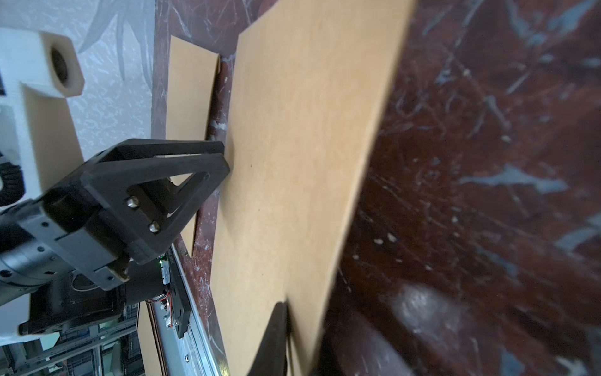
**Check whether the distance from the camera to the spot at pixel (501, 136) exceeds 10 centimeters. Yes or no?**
no

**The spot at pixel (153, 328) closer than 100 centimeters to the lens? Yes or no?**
yes

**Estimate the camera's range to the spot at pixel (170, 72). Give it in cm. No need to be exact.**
30 centimeters

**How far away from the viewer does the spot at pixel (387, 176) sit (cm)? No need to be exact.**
9 centimeters

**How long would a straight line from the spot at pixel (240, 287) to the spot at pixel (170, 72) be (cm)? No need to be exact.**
30 centimeters

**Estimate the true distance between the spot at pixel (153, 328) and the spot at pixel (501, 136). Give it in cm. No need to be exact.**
64 centimeters

